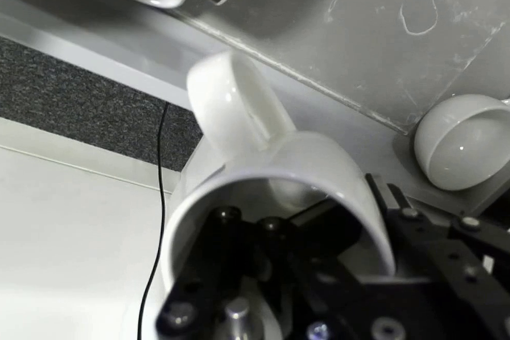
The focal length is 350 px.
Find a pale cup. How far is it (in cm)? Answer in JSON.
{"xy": [470, 143], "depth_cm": 36.6}
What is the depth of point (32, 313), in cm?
63.6
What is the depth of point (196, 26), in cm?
26.1
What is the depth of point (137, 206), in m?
0.953
